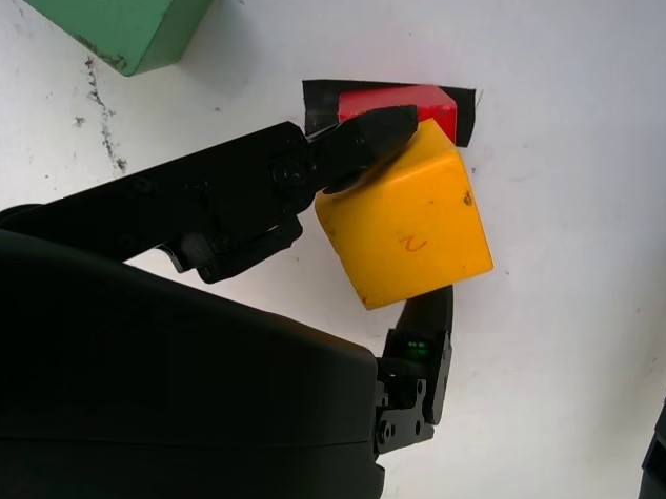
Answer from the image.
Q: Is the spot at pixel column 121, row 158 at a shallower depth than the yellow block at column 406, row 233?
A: No
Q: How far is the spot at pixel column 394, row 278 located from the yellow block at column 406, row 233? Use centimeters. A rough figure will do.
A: 2 cm
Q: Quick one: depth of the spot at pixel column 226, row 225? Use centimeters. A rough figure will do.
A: 9 cm
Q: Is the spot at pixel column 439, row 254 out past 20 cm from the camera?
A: No
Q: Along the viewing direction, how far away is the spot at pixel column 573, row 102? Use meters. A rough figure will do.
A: 0.20 m
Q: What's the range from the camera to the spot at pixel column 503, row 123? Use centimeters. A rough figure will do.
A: 21 cm
